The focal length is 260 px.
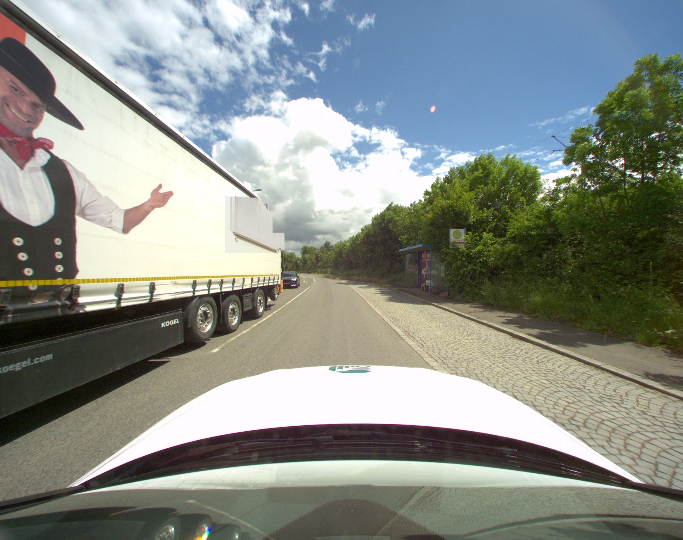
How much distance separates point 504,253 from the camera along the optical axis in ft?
33.7

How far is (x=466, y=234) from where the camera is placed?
12.3m

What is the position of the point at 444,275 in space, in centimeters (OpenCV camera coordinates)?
(494, 36, 1283)

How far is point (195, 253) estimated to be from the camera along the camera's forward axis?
4888 mm

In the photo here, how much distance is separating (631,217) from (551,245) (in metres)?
2.49

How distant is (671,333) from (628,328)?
103 cm

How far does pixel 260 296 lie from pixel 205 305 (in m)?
3.14

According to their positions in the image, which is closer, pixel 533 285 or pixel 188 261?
pixel 188 261

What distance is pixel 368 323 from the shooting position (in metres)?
7.27

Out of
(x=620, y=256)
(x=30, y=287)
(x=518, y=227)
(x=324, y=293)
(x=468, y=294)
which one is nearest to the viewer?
(x=30, y=287)

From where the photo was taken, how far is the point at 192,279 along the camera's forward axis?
4.79m

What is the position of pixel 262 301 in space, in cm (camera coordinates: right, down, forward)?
(-287, 112, 879)

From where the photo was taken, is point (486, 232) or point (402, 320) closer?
point (402, 320)

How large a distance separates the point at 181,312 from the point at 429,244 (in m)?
12.7

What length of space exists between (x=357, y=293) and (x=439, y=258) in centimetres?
536

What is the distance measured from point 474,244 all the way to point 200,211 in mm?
11536

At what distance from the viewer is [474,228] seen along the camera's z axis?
13.1m

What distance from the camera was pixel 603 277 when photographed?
24.1 feet

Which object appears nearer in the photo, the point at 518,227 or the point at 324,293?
the point at 518,227

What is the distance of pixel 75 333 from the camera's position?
10.3ft

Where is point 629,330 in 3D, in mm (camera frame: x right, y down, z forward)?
(6315, 1372, 5706)

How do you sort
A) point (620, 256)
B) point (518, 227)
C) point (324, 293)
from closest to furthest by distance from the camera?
point (620, 256) < point (518, 227) < point (324, 293)

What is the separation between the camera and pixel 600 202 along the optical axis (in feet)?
27.4
